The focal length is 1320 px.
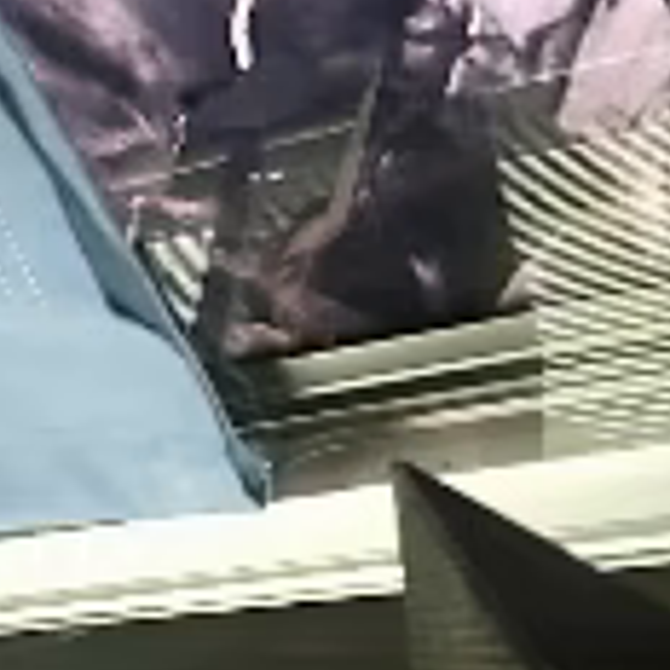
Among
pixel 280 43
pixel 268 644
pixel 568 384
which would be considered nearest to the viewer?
pixel 280 43

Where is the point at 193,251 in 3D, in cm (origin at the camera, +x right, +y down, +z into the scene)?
(-3.0, -1.8, 27.7)

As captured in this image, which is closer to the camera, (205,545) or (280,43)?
(280,43)

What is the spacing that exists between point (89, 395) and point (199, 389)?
0.090ft

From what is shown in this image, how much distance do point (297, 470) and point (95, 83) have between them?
125 mm

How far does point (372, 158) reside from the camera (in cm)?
25.6

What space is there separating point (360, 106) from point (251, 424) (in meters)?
0.101

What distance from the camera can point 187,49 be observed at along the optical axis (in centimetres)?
23.9

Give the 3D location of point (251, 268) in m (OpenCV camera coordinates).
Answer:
(-0.018, -0.014, 0.281)

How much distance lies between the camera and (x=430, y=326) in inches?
11.46

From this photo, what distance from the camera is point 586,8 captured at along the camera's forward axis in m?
0.229

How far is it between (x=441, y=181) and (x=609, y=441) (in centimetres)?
8.9

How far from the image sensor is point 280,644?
0.387 metres

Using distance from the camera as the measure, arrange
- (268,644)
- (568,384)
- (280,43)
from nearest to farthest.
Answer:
(280,43), (568,384), (268,644)

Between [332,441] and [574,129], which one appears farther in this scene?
[332,441]

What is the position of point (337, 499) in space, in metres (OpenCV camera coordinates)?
(0.001, 0.042, 0.340)

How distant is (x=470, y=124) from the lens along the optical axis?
0.249 m

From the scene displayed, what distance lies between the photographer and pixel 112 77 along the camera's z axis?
0.802 ft

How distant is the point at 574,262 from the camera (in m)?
0.274

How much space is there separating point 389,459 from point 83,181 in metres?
0.108

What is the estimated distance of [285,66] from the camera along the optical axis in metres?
0.241

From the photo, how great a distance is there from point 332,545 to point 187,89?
0.497ft
